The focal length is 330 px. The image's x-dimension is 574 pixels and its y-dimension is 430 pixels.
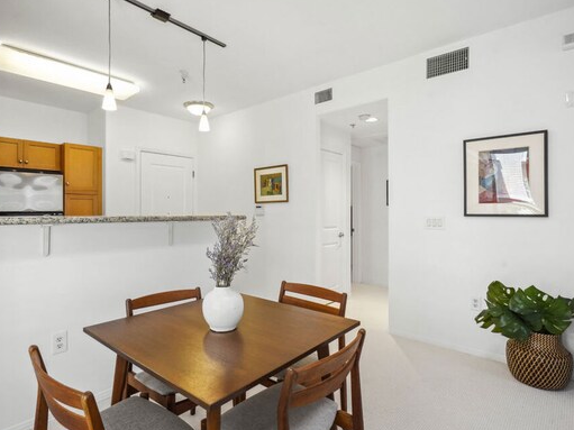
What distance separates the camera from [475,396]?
2.30 m

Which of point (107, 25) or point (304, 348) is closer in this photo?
point (304, 348)

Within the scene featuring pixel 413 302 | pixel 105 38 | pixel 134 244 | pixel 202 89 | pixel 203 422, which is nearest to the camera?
pixel 203 422

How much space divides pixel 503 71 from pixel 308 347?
286cm

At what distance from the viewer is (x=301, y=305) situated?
6.70ft

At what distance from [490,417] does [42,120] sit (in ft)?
18.7

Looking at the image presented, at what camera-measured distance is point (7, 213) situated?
3.59 meters

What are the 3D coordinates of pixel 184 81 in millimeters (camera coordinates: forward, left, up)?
(3742, 1192, 1551)

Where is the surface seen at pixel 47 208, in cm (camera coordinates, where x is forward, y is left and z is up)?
(385, 293, 8)

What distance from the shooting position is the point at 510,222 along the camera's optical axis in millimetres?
2810

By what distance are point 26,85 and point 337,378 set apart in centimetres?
465

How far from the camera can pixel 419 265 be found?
3278 millimetres

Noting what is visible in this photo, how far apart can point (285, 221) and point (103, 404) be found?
274cm

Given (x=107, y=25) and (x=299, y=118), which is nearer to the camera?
(x=107, y=25)

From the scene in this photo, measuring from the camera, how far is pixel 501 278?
9.32ft

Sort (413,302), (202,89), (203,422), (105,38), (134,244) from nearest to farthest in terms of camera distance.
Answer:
(203,422), (134,244), (105,38), (413,302), (202,89)

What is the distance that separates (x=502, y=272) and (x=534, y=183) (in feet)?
2.49

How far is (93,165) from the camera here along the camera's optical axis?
4.35 meters

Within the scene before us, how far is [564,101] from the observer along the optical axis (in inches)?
102

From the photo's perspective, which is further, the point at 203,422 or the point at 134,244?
the point at 134,244

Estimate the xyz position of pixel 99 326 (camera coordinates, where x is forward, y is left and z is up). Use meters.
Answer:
(1.48, 0.87, -0.52)

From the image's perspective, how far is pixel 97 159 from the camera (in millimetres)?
4363

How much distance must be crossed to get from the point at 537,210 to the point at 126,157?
185 inches
